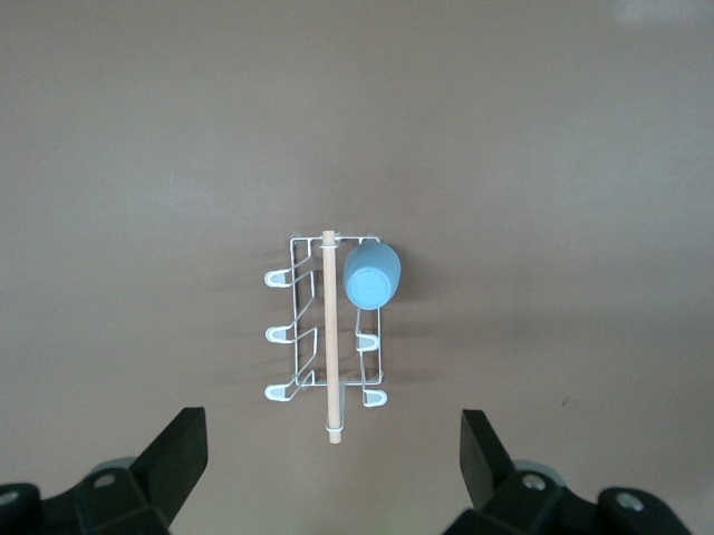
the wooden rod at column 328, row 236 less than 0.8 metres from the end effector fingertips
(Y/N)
Y.
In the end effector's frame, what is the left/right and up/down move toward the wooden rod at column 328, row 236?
Left 0.026 metres, up 0.073 metres.
